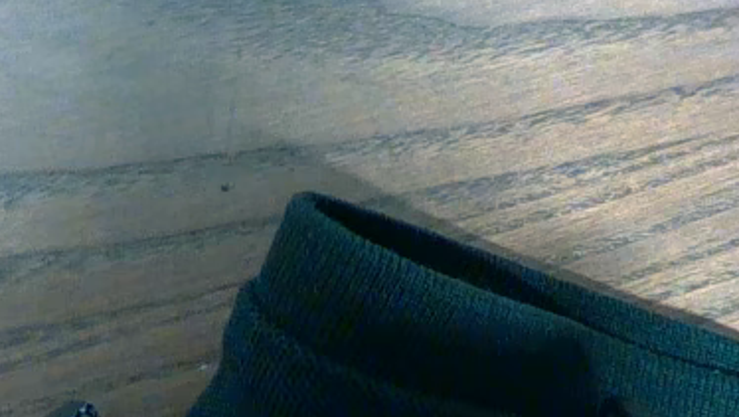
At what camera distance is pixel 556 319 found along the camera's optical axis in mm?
107

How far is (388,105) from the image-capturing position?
12.3 cm

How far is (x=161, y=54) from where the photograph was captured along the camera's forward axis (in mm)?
121

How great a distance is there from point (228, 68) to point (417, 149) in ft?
0.13

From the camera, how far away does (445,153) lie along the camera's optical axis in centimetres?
12.1

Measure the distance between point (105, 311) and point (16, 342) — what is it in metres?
0.01

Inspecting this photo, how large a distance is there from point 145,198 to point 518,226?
2.64 inches

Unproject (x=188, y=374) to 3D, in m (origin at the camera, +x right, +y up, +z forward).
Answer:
(-0.030, -0.027, 0.104)

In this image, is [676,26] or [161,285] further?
[676,26]

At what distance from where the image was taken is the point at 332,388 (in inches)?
3.84

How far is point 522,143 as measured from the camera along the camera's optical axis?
12.3 cm

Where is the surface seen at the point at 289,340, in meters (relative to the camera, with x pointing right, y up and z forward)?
(-0.013, -0.021, 0.099)

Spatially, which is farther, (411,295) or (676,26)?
(676,26)

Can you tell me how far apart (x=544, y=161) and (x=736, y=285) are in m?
0.04

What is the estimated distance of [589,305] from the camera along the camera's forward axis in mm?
110

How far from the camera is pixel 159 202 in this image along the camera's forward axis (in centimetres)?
11.2

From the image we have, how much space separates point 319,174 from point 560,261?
0.05 metres

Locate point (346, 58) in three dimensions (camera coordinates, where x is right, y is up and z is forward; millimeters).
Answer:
(-5, 29, 125)

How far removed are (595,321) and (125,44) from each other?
9.9cm

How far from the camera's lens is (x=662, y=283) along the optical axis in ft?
0.39

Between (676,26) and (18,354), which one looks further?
(676,26)
